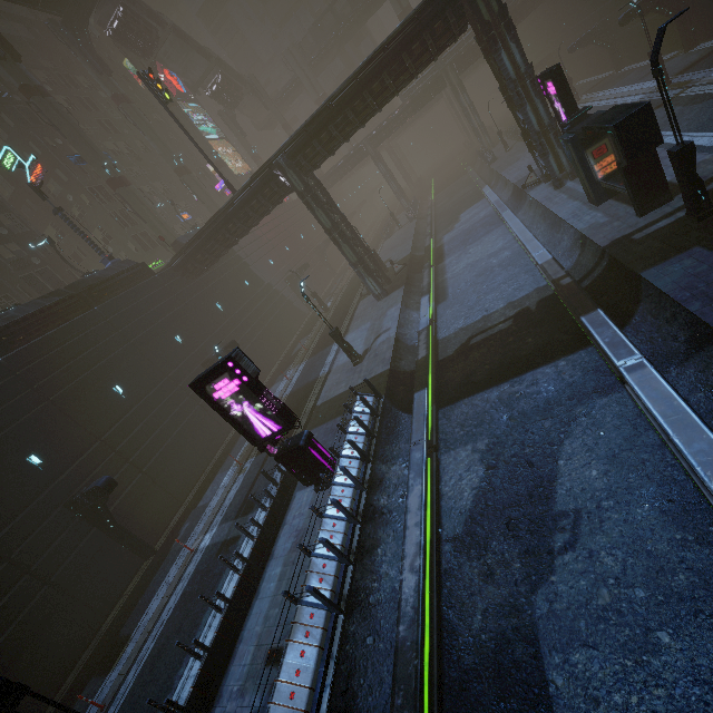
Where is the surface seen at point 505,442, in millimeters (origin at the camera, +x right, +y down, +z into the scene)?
(4625, 2685, 11086)

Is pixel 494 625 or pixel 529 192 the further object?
pixel 529 192

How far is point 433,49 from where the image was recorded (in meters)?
19.2

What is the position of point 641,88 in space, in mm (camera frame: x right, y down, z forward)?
(21533, -20269, 26969)

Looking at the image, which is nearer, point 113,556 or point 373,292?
point 113,556

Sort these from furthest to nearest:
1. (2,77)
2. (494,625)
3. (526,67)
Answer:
(2,77), (526,67), (494,625)

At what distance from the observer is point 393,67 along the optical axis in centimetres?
1969

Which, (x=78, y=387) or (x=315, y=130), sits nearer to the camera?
(x=78, y=387)

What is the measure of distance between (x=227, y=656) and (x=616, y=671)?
943 centimetres

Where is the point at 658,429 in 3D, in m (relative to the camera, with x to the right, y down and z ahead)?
(7.04, 1.70, 8.30)

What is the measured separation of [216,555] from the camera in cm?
1460

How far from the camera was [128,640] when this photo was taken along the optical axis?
14.0 metres

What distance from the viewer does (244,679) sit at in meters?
9.19

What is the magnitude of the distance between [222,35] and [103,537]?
92204 millimetres

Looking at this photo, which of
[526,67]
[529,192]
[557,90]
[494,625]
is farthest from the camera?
[529,192]

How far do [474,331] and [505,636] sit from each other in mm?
12596

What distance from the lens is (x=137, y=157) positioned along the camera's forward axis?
47656 mm

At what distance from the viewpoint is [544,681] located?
6.45m

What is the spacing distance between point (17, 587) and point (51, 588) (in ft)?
3.97

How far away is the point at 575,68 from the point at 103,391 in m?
64.7

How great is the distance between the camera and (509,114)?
2773 inches

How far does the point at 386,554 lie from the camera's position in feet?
33.6

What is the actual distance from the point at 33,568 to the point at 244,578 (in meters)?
11.1
